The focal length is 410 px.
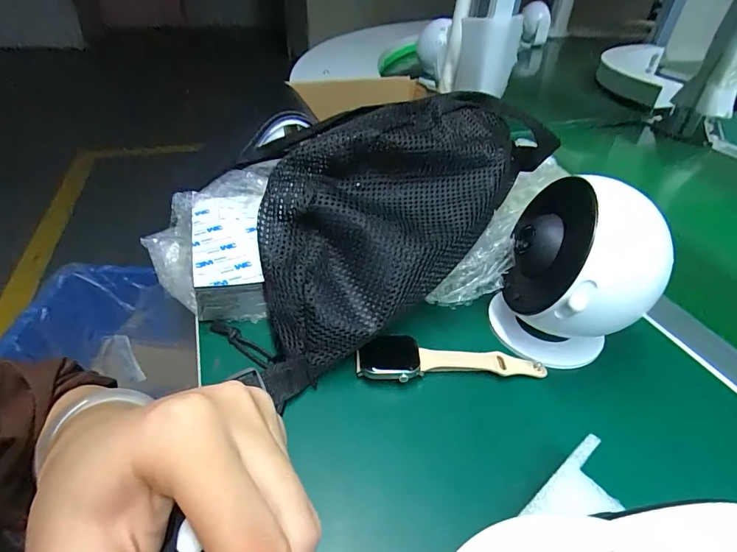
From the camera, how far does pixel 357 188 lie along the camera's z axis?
0.29 metres

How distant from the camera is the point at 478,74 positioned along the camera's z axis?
1.803 ft

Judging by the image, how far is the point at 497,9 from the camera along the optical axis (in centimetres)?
46.9

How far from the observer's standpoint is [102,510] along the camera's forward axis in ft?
0.34

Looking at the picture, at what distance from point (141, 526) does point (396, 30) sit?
168.1cm

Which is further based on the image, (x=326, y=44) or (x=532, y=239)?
(x=326, y=44)

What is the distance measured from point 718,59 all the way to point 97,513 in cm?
91.6

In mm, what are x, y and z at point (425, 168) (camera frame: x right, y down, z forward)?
(42, -78, 300)

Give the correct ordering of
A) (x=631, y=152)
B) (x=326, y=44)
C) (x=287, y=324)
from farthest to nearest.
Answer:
(x=326, y=44)
(x=631, y=152)
(x=287, y=324)

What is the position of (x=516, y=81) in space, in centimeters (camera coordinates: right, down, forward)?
(48.8, -64.4, 136.2)

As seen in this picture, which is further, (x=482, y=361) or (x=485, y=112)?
(x=485, y=112)

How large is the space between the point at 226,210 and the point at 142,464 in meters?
0.29

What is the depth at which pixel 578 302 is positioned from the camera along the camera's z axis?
239 mm

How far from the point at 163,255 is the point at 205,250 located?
0.05m

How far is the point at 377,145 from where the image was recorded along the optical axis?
28.2 centimetres

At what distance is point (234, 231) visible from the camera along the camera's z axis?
346 mm

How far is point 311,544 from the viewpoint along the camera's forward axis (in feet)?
0.35

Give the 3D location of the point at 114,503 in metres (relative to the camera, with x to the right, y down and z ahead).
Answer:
(-0.064, 0.058, 0.104)

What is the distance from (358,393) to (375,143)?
172 mm

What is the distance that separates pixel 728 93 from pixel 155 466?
0.92 metres

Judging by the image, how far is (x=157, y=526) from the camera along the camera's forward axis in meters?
0.11

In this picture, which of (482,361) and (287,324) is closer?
(287,324)

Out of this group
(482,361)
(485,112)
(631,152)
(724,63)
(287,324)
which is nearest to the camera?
(287,324)
